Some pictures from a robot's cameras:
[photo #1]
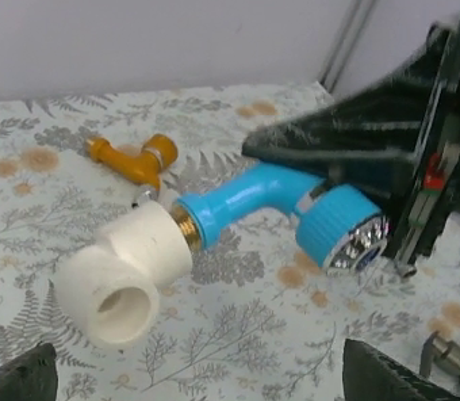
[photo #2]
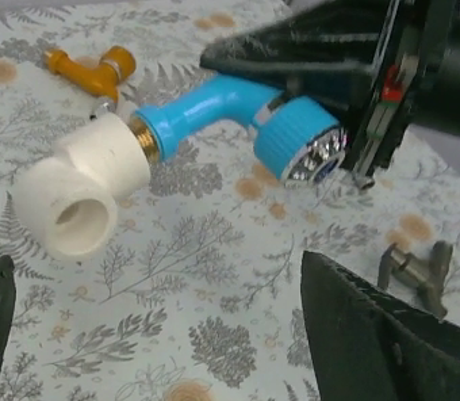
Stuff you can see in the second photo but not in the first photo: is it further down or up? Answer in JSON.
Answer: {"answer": "down"}
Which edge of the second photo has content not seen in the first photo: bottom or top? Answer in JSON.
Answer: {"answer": "bottom"}
